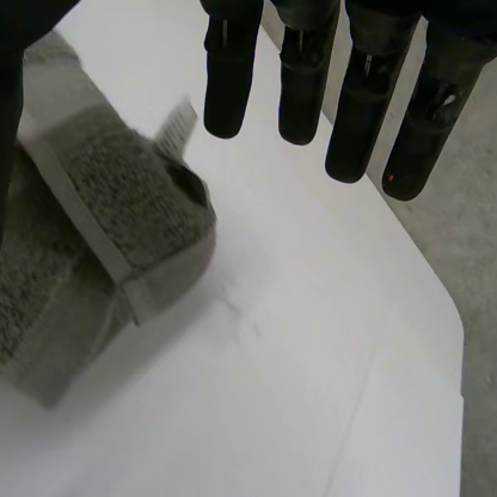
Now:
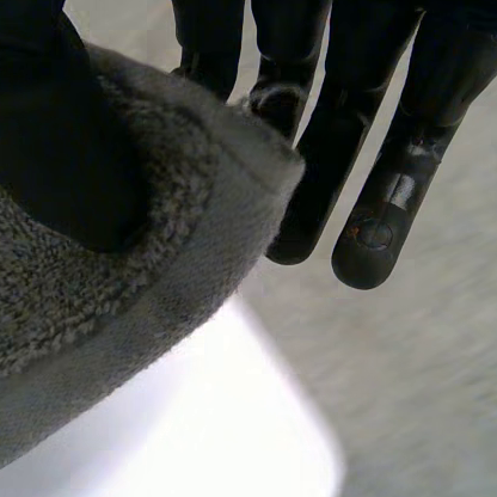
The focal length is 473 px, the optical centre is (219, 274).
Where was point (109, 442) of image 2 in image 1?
[282, 244]
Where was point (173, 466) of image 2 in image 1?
[342, 280]
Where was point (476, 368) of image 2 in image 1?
out of view
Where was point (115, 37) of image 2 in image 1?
out of view
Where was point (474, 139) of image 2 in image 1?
out of view
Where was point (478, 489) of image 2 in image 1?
out of view
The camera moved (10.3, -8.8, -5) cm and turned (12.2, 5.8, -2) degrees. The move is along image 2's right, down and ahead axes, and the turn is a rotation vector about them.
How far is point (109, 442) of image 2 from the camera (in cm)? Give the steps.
Same point in image 1: (282, 244)
Lens distortion: small
Corrected for the turn = (282, 244) rotated by (-12.2, -5.8, 2) degrees = (233, 347)
Parallax in x = 233 - 109 = 124 px
Pixels from centre = 233 - 219 = 14 px
Depth = (focal length × move right - pixels from centre × move ahead) / parallax = (473 × 10.3 - 14 × (-5)) / 124 = (4871.9 - (-70)) / 124 = 4941.9 / 124 = 39.9 cm
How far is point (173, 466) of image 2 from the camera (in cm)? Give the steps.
Same point in image 1: (342, 280)
Lens distortion: small
Corrected for the turn = (342, 280) rotated by (-12.2, -5.8, 2) degrees = (292, 385)
Parallax in x = 292 - 173 = 119 px
Pixels from centre = 292 - 219 = 73 px
Depth = (focal length × move right - pixels from centre × move ahead) / parallax = (473 × 10.3 - 73 × (-5)) / 119 = (4871.9 - (-365)) / 119 = 5236.9 / 119 = 44.0 cm
